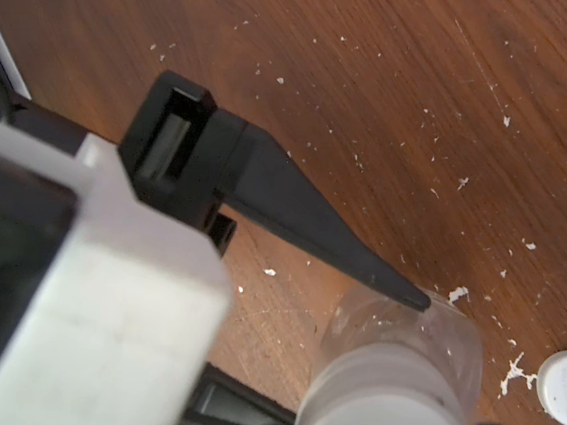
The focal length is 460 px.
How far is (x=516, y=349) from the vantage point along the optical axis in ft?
0.902

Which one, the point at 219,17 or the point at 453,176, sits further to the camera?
the point at 219,17

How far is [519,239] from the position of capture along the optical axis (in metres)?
0.282

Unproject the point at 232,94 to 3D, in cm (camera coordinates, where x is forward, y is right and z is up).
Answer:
(34.6, -3.4, 8.2)

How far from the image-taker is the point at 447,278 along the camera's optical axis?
0.954 feet

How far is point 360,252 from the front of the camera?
145 millimetres

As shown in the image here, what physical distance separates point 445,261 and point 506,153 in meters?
0.081

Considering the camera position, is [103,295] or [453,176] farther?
[453,176]

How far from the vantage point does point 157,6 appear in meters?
0.372

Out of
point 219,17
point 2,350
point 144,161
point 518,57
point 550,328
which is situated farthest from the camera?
point 219,17

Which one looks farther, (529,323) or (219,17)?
(219,17)

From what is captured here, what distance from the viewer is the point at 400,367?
10.3 cm

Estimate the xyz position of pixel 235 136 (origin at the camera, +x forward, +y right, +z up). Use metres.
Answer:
(0.136, -0.012, 0.021)

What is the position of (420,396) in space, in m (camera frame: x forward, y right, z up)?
(0.094, 0.030, -0.036)

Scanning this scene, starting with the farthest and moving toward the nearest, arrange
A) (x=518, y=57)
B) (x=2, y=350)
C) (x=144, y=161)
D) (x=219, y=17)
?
(x=219, y=17), (x=518, y=57), (x=144, y=161), (x=2, y=350)

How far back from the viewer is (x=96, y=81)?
14.81 inches

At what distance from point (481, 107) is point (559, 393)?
17.9cm

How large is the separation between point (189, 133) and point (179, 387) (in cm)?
9.0

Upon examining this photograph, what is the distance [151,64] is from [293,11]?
0.115m

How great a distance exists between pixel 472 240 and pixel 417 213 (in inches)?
1.56

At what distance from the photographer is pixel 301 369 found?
30.8cm

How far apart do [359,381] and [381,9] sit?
0.291 metres

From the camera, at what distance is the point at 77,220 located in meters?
0.058
